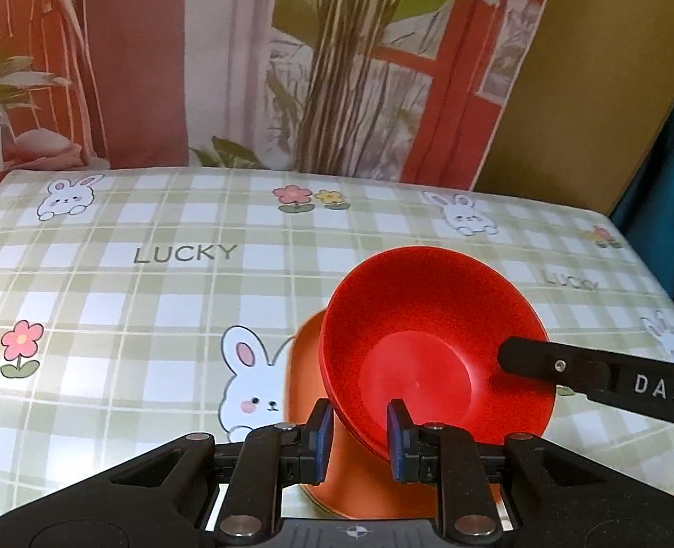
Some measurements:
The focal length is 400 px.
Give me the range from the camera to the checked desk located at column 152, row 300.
about 0.280m

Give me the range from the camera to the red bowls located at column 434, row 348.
about 0.210m

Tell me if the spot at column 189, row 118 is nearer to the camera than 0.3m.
no

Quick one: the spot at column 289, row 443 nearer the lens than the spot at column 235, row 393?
yes

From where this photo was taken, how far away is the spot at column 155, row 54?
about 0.342m

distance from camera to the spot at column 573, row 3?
about 0.333m

